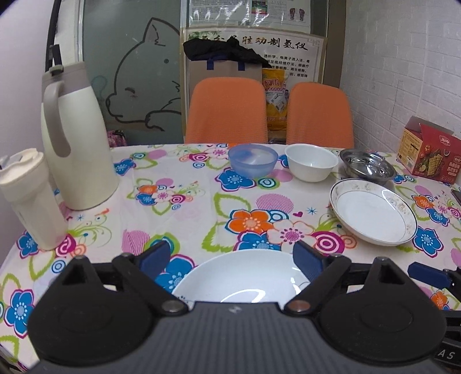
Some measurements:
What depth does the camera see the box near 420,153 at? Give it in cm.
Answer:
In this image, the depth of the box near 420,153 is roughly 44 cm.
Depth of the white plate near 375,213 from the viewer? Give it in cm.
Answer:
In camera coordinates, the white plate near 375,213 has a depth of 34 cm.
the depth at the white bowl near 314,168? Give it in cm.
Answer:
The distance between the lens and the white bowl near 314,168 is 38 cm.
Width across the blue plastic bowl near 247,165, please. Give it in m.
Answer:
To grasp the blue plastic bowl near 247,165, the gripper must open about 0.09 m.
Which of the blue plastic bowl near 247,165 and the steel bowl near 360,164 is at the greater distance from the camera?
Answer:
Of the pair the blue plastic bowl near 247,165 and the steel bowl near 360,164, the one farther out is the steel bowl.
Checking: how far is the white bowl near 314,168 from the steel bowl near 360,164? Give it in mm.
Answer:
The Euclidean distance from the white bowl near 314,168 to the steel bowl near 360,164 measures 174 mm.
